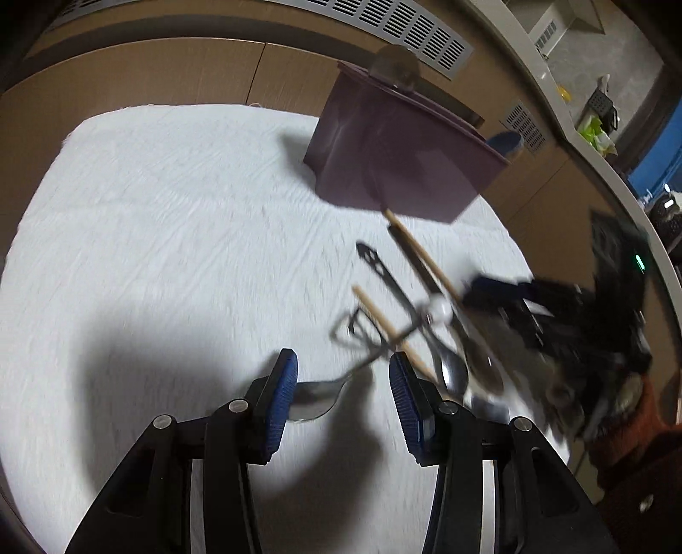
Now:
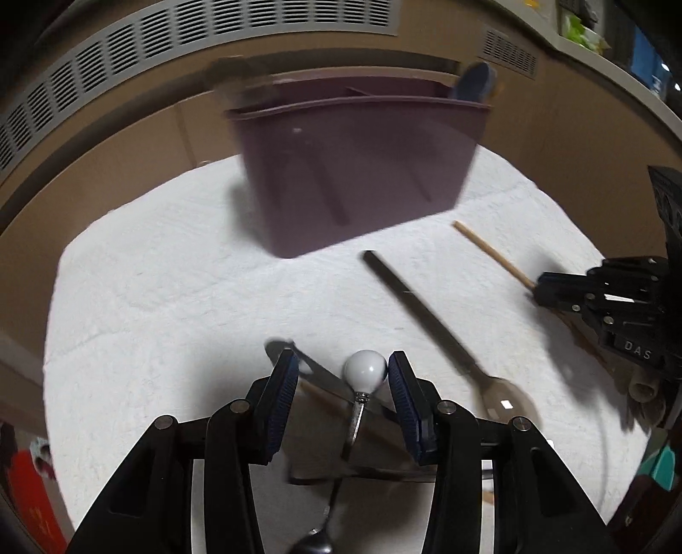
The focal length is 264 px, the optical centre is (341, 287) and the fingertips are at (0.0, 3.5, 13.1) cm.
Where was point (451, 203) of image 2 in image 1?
[450, 220]
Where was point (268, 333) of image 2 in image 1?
[315, 254]
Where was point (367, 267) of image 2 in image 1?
[392, 235]
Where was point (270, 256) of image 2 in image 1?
[317, 197]
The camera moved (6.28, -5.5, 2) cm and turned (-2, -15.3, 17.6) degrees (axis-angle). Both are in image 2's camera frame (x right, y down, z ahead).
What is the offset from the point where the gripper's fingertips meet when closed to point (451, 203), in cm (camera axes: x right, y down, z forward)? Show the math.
Match in image 1: (450, 220)
Lens distortion: significant, but it mostly cancels in the depth
With the camera's turn undone = (450, 220) rotated by (2, 15.3, -17.6) degrees = (513, 152)
Parallax in x = 513 - 451 = 62 px
Pixels from centre = 513 - 341 = 172 px
Depth = (focal length * move right - pixels from centre * move ahead) / parallax = (264 * 6.28 - 172 * 2) / 62 = (1657.92 - 344) / 62 = 1313.92 / 62 = 21.2 cm
Right of the camera ≈ 9.8 cm
Down from the camera ≈ -7.5 cm
From the fingertips = (right, down, depth) - fingertips = (9.8, -7.5, 21.2) - (0.0, 3.5, 13.1) = (9.8, -11.0, 8.1) cm
Is that point where the fingertips would close? no
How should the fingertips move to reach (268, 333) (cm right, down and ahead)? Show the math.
Match in image 1: (315, 254)
Lens distortion: small
With the camera's turn undone = (315, 254) rotated by (2, 15.3, -17.6) degrees = (375, 243)
Parallax in x = 375 - 268 = 107 px
Pixels from centre = 375 - 341 = 34 px
Depth = (focal length * move right - pixels from centre * move ahead) / parallax = (264 * 6.28 - 34 * 2) / 107 = (1657.92 - 68) / 107 = 1589.92 / 107 = 14.9 cm
Right of the camera ≈ -4.3 cm
Down from the camera ≈ 2.7 cm
From the fingertips = (right, down, depth) - fingertips = (-4.3, 2.7, 14.9) - (0.0, 3.5, 13.1) = (-4.3, -0.8, 1.8) cm
Is that point where the fingertips would close? no
